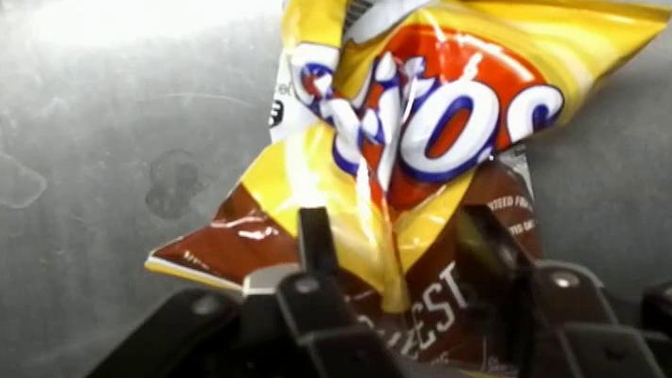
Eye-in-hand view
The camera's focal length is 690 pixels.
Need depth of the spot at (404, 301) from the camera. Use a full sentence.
Along the camera's viewing axis, the spot at (404, 301) is 17.0 cm out.
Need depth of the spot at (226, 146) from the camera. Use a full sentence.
Along the camera's viewing axis, the spot at (226, 146) is 22.7 cm out.
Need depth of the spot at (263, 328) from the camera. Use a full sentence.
Along the camera's viewing axis, the spot at (263, 328) is 11.8 cm out.
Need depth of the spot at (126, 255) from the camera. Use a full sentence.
Along the camera's viewing axis, the spot at (126, 255) is 23.3 cm out.
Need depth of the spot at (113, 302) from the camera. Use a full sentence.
Along the camera's viewing axis, the spot at (113, 302) is 23.6 cm out.
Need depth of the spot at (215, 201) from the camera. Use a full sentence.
Along the camera's viewing axis, the spot at (215, 201) is 23.0 cm out.
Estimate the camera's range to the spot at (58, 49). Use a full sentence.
Along the camera's viewing axis, the spot at (58, 49) is 22.6 cm out.
